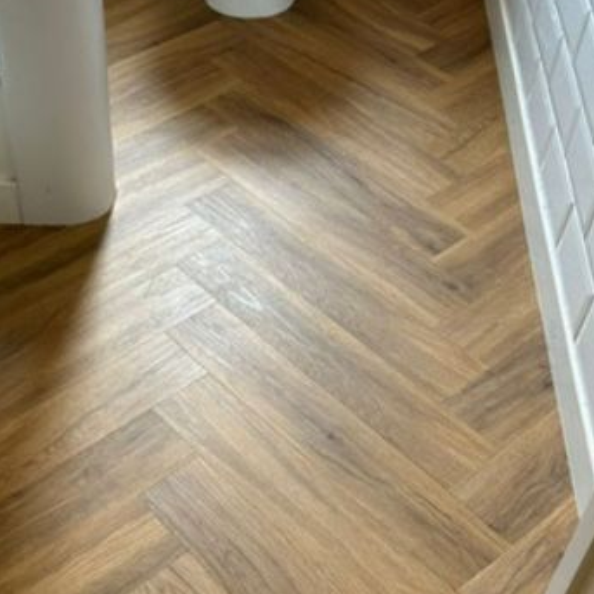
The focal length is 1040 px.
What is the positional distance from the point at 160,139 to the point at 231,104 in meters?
0.19

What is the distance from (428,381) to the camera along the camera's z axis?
167 centimetres

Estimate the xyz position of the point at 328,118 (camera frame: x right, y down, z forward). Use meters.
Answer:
(0.06, -0.37, 2.13)

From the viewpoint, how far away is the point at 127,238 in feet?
6.09

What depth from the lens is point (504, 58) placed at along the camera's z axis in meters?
2.21

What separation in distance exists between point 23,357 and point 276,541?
0.51 metres

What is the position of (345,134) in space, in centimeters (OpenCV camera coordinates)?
(10, -33, 210)

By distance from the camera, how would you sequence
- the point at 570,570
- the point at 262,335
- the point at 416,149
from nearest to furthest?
the point at 570,570 < the point at 262,335 < the point at 416,149

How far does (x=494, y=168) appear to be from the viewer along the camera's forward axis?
6.73 ft

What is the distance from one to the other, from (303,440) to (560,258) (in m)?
0.52

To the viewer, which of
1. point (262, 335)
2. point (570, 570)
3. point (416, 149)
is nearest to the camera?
point (570, 570)

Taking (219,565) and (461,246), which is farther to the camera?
(461,246)

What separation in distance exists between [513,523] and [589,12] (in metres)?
0.78

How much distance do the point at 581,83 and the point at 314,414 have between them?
0.67 metres

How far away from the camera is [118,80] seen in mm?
2188

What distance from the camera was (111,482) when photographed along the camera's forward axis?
4.91 feet

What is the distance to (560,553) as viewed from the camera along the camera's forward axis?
1.48 metres

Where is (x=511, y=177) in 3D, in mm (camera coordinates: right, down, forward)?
(411, -230, 2035)

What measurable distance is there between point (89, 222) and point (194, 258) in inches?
8.6

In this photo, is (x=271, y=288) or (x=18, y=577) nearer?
(x=18, y=577)

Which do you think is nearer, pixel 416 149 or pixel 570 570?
pixel 570 570

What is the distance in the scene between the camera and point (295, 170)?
201cm

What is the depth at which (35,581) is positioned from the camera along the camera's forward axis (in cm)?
138
